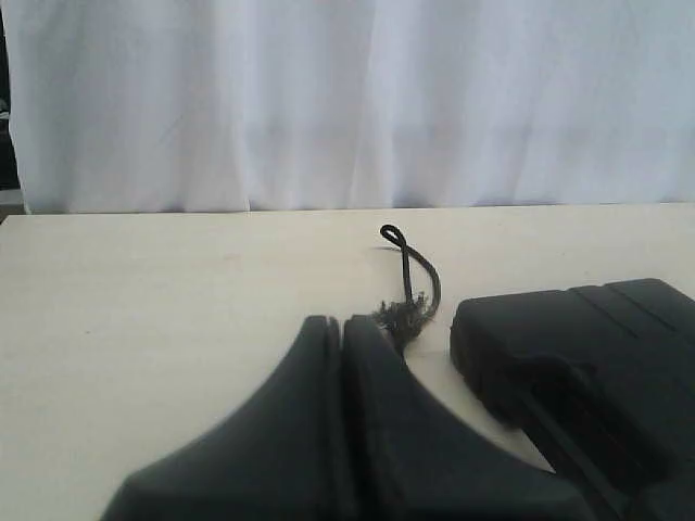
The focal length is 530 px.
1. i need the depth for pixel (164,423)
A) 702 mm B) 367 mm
B
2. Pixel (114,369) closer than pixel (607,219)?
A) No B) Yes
B
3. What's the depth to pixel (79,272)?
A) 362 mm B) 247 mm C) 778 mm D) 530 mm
D
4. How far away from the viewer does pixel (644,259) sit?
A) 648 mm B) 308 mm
A
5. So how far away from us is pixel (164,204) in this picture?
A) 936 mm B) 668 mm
B
